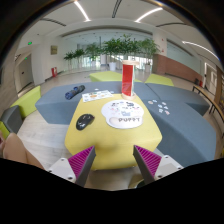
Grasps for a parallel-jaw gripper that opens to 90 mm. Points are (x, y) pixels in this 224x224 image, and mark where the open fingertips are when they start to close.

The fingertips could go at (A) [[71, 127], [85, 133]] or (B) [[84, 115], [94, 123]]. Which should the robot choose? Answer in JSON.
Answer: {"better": "B", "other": "slips"}

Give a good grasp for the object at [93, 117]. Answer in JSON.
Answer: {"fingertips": [[74, 123], [88, 128]]}

